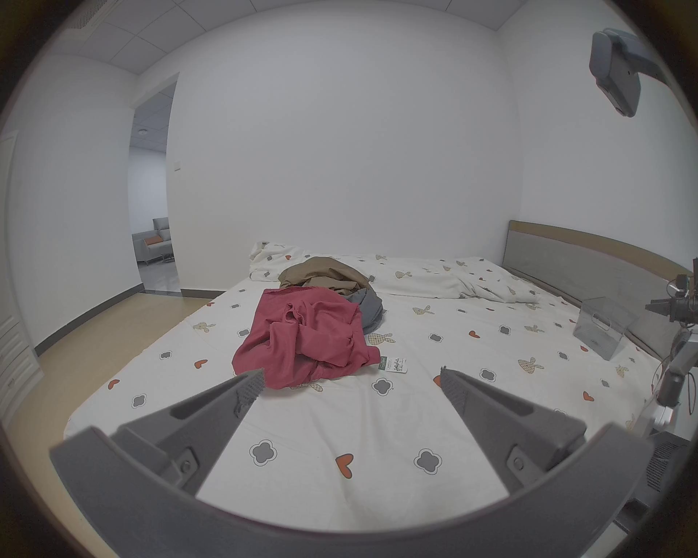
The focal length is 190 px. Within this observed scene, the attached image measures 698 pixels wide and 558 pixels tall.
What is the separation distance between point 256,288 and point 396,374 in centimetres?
78.9

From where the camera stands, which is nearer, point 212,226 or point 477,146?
point 477,146

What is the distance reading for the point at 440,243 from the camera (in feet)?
4.355

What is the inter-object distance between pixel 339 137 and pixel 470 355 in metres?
1.429

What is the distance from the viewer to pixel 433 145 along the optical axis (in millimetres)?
1104

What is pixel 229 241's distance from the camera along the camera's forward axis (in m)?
1.387

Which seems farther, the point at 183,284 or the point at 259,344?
the point at 183,284

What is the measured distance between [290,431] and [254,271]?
0.955 m

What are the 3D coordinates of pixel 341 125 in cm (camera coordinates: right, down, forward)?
(-5.1, -106.8, 107.9)

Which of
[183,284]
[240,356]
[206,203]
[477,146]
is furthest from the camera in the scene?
[183,284]

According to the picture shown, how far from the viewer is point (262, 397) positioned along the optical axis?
336 mm

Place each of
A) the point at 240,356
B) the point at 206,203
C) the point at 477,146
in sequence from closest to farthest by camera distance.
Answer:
the point at 240,356
the point at 477,146
the point at 206,203

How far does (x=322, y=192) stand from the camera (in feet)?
4.084

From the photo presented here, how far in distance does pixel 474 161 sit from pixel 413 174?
1.740 feet

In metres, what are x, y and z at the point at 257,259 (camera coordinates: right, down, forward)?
(-0.575, -0.127, 1.114)

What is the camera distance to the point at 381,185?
1216mm

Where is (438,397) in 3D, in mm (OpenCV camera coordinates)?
(192, 253, 342)

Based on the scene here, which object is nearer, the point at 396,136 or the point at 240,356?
the point at 240,356

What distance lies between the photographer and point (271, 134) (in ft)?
3.618

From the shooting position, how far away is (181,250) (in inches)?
56.24

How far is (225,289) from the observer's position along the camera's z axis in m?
1.539

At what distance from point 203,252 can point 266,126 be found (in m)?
1.184

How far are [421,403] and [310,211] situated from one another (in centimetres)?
128.8
